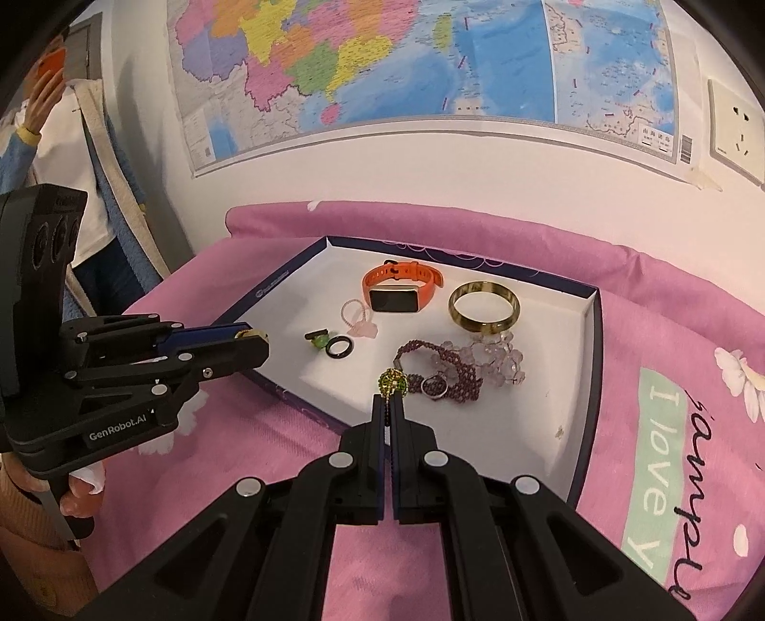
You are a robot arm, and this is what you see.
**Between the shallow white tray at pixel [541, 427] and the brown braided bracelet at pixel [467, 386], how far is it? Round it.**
6 centimetres

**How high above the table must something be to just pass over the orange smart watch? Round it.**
2 centimetres

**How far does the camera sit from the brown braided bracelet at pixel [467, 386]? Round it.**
18 centimetres

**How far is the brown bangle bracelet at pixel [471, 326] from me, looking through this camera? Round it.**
22 centimetres

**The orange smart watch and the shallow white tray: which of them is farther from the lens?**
the orange smart watch

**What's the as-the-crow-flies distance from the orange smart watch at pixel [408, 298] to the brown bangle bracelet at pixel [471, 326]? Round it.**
6 centimetres

